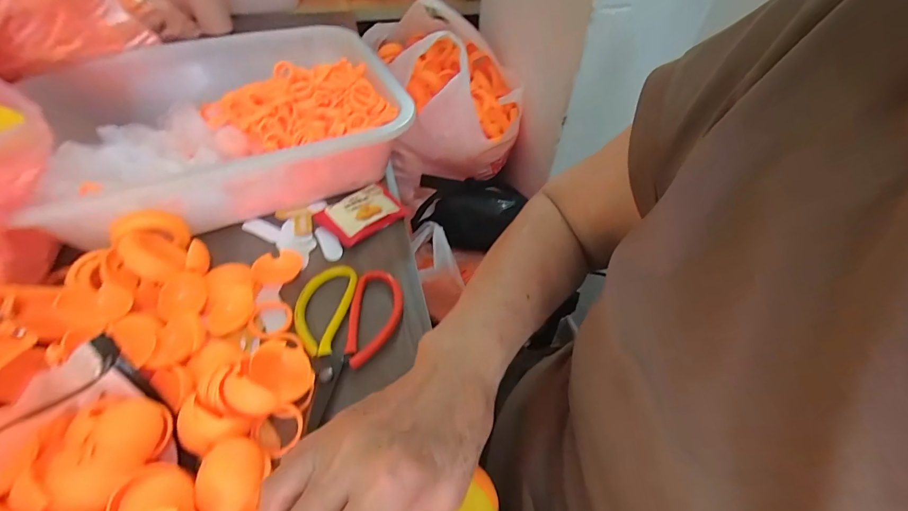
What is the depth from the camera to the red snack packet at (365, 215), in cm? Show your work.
Edges: (318, 226), (386, 188)
True size across the view: about 8.4 cm
Apparent size = sqrt((386 - 318)^2 + (226 - 188)^2) = 78 px
Focal length: about 390 px
Depth = focal length * true size / apparent size = 390 * 8.4 / 78 = 42.0 cm
